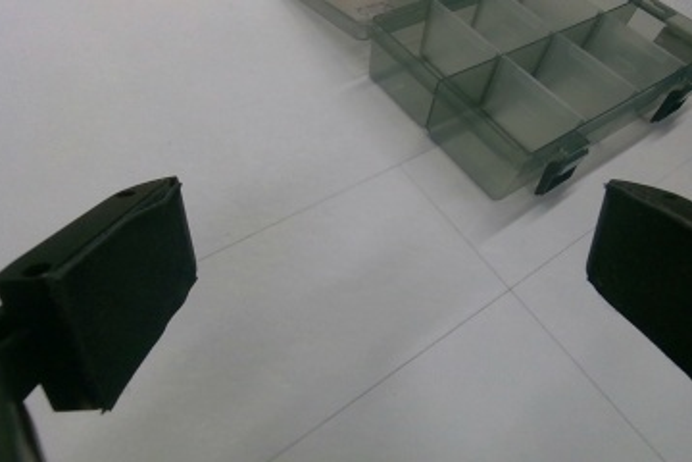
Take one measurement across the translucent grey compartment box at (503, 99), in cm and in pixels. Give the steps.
True size ≈ 18.2 cm
Endpoints: (395, 99), (683, 99)
Apparent size = 683 − 395 = 288 px
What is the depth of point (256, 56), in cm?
28.4
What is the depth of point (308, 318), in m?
0.189
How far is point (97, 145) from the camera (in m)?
0.231
